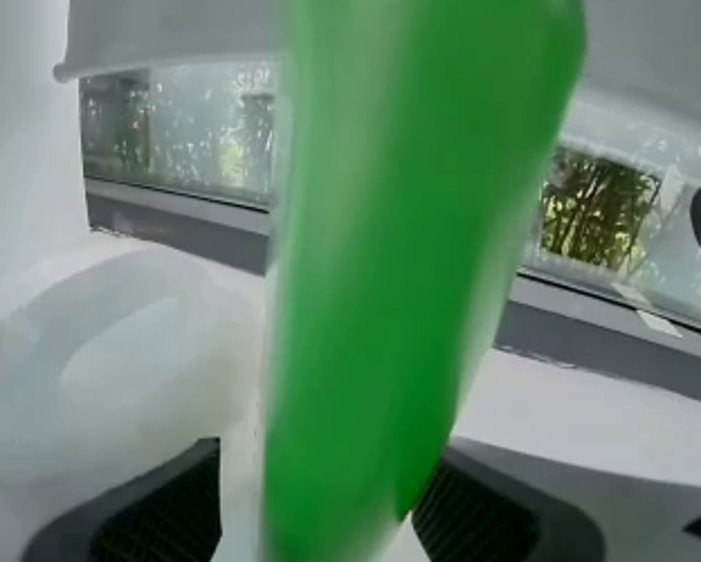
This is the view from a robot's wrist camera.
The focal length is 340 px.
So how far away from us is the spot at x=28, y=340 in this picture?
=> about 0.193 m
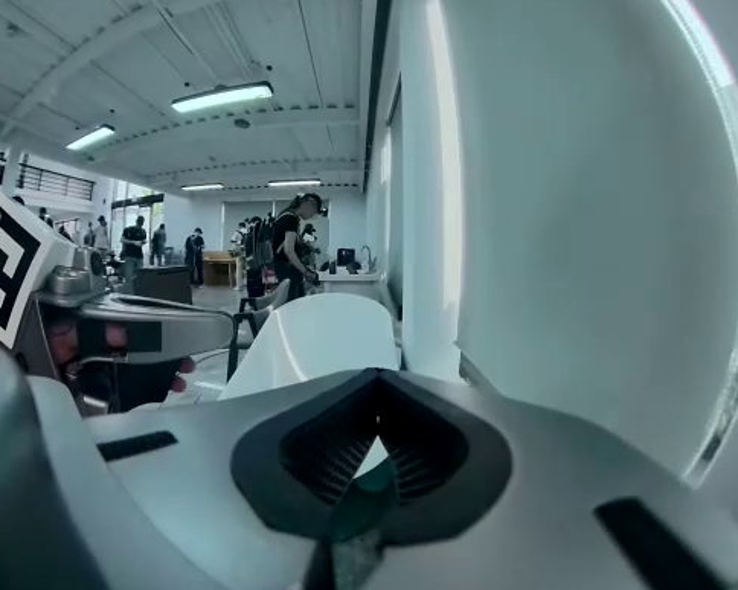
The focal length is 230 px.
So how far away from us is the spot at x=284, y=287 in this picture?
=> about 1.479 m
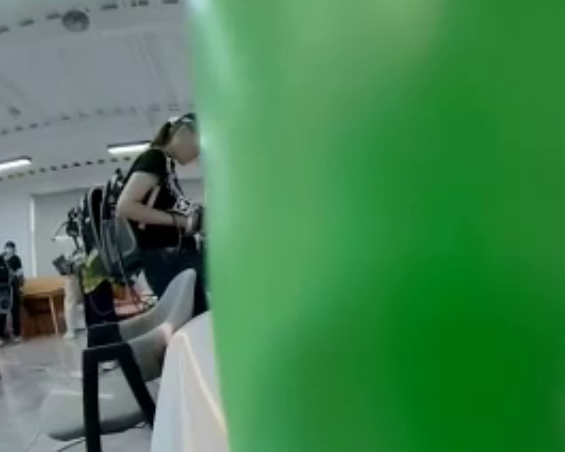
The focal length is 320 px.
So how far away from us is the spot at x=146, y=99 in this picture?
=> about 3.827 m
